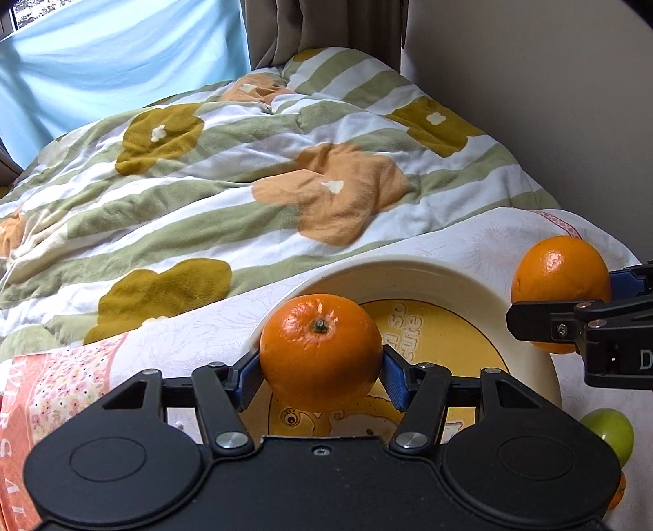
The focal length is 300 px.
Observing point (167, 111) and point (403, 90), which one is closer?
point (167, 111)

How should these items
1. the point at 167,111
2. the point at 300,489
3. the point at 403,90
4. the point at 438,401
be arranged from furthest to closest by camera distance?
the point at 403,90, the point at 167,111, the point at 438,401, the point at 300,489

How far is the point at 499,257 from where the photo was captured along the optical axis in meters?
0.238

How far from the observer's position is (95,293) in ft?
1.452

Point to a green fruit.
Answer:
[610,433]

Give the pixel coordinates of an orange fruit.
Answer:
[618,492]

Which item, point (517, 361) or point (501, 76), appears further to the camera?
point (501, 76)

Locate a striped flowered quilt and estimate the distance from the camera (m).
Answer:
[244, 172], 0.566 m

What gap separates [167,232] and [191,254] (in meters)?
0.073

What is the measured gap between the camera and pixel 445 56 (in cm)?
78.8

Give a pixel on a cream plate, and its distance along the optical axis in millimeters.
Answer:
(412, 271), 196 millimeters

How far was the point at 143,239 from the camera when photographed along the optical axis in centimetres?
48.8

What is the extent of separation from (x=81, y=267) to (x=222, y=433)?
62.2 centimetres

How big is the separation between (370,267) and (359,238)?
30.4 centimetres

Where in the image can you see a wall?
(550, 82)

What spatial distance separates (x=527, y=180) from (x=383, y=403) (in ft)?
1.958

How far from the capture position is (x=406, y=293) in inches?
8.00

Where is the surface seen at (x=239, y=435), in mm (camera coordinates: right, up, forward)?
(-19, -35, 62)

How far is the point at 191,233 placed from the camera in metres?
0.477

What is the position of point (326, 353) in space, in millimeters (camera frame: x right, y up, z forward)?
(2, -27, 118)

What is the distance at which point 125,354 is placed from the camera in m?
0.204

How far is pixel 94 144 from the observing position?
25.01 inches
